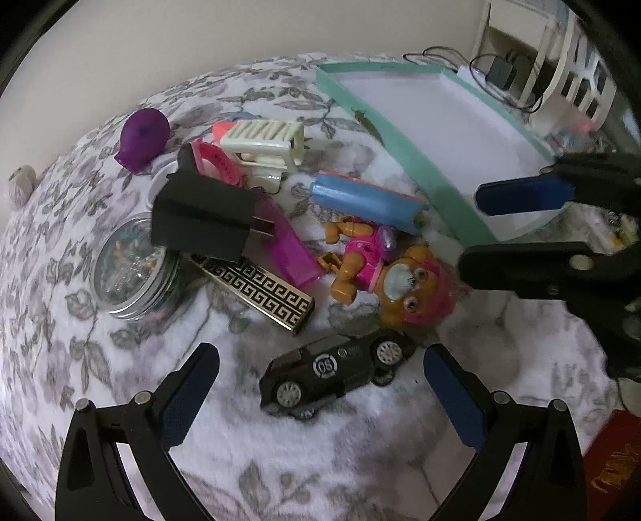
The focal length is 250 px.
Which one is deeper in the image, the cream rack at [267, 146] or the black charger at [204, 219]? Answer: cream rack
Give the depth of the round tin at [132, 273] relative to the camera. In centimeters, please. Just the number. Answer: 11.4
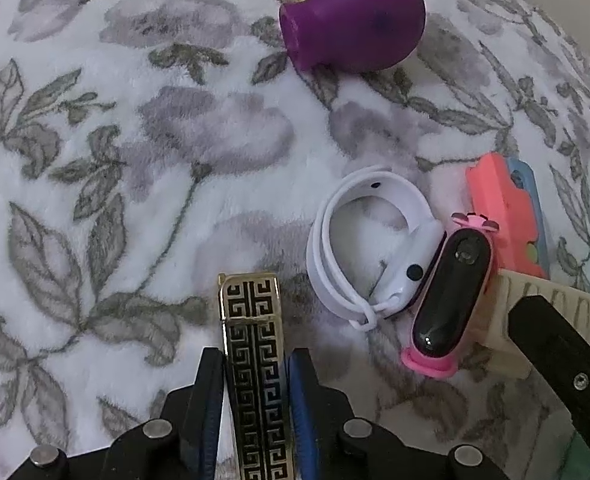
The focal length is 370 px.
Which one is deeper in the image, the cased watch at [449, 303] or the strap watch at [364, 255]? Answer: strap watch
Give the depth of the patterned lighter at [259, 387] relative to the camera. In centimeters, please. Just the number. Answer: 10.9
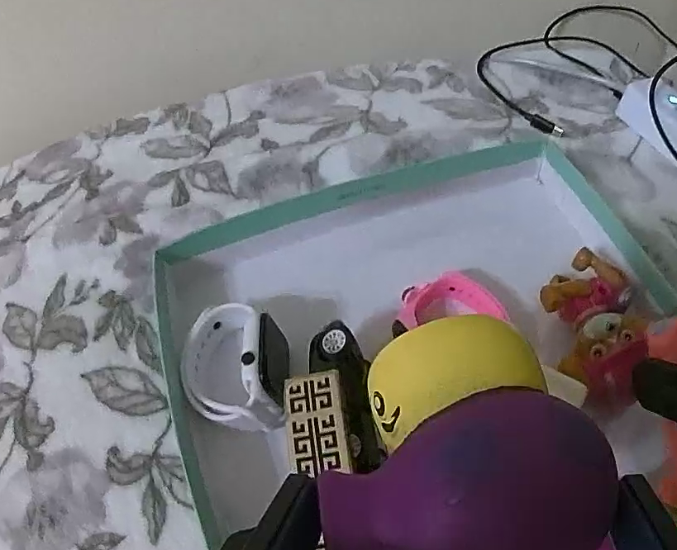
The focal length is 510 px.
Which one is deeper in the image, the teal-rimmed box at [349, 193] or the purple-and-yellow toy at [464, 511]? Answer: teal-rimmed box
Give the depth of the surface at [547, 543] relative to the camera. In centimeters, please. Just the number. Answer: 8.1
